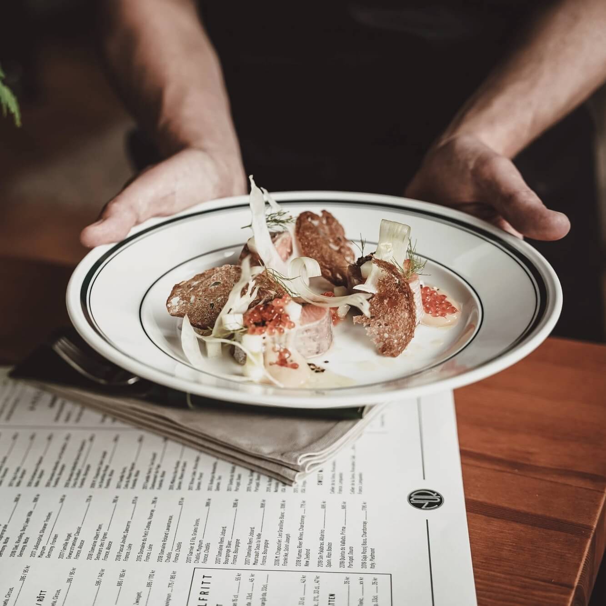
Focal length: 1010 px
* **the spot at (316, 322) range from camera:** 52.7 centimetres
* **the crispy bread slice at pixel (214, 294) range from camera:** 55.4 centimetres
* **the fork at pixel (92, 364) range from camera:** 60.3 centimetres
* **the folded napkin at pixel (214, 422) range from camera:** 55.9 centimetres
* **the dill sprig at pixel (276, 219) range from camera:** 62.1 centimetres
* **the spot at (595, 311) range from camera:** 75.9 centimetres
